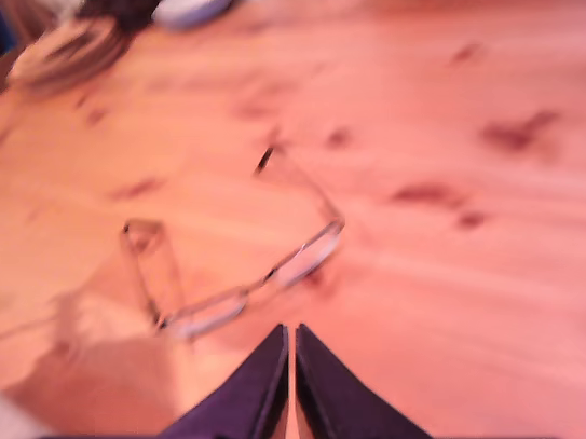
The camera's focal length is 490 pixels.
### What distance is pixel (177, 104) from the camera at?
22.4 inches.

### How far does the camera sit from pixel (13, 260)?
17.1 inches.

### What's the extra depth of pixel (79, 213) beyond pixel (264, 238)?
4.4 inches.

